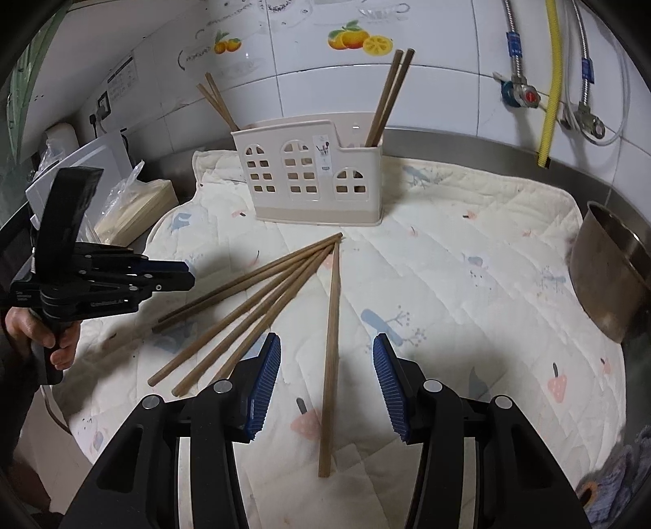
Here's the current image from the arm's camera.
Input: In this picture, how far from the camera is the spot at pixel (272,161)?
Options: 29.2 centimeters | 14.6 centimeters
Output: 29.2 centimeters
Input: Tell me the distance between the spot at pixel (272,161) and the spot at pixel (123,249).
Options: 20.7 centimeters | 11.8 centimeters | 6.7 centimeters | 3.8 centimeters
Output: 20.7 centimeters
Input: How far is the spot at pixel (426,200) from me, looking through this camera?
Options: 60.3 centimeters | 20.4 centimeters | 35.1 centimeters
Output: 35.1 centimeters
